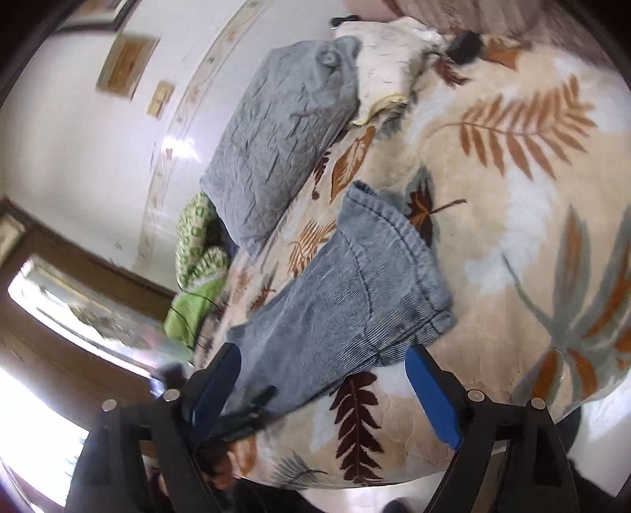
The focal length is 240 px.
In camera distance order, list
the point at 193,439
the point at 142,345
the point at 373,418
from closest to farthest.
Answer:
the point at 193,439 → the point at 373,418 → the point at 142,345

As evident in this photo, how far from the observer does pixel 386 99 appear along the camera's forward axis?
1.025 feet

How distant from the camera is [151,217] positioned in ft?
3.495

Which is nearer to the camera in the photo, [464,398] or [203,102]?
[464,398]

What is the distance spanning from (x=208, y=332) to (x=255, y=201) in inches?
19.80

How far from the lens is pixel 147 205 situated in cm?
101.4

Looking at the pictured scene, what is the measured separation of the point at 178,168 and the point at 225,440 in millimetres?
1134

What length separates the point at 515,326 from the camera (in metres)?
0.104

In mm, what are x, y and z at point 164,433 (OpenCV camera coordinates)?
(-46, 46, 50)

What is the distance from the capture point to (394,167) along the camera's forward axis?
0.875ft

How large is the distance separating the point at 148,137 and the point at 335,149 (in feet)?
3.136

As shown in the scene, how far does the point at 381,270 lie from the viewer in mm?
200

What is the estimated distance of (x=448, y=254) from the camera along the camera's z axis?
163 millimetres

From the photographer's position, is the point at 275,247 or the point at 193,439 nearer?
the point at 193,439

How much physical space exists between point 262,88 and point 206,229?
0.544 metres

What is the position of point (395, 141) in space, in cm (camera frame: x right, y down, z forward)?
(10.4, -18.9, 28.4)

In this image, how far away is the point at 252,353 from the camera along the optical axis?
0.390 meters

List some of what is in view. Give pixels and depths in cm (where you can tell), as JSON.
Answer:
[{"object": "white wall", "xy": [98, 137]}, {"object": "window", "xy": [78, 308]}, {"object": "blanket", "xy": [512, 197], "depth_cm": 12.4}]
